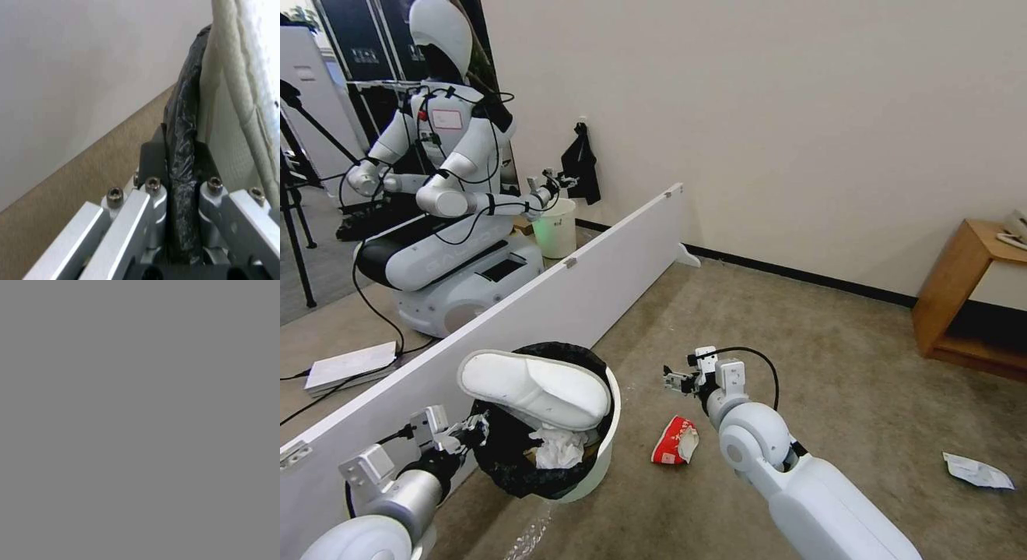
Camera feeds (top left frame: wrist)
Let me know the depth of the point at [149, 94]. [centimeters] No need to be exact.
73 centimeters
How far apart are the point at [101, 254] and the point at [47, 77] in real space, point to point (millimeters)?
344 millimeters
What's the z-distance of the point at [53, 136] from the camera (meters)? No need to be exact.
0.43 meters
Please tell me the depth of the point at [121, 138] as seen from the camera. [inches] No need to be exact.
25 inches
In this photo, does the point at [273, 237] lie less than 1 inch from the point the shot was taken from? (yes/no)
no
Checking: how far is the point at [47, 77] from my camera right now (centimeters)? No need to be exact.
35 centimeters
